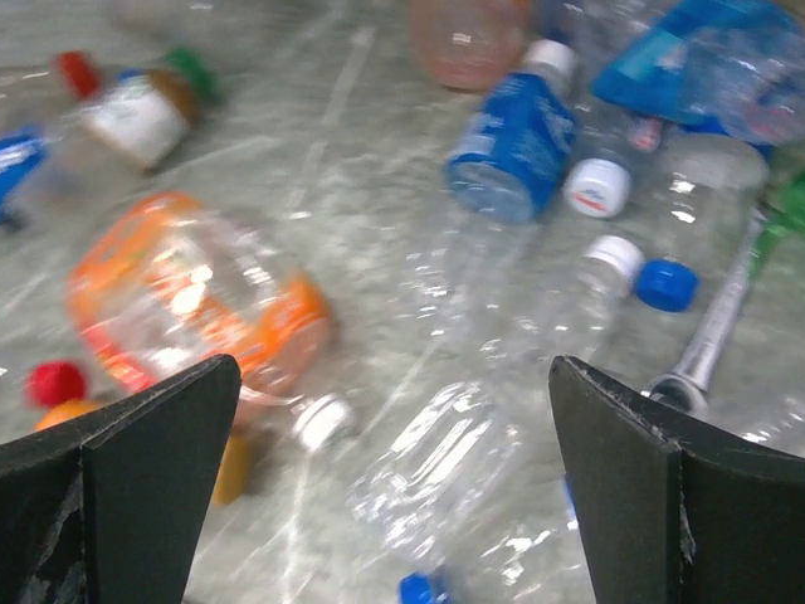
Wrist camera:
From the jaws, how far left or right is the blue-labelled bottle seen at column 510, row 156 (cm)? 5.9 centimeters right.
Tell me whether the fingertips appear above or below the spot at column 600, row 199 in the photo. Below.
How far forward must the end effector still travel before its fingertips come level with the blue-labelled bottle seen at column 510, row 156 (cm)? About 17.8 centimeters.
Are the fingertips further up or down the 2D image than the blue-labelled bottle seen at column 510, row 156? Down.
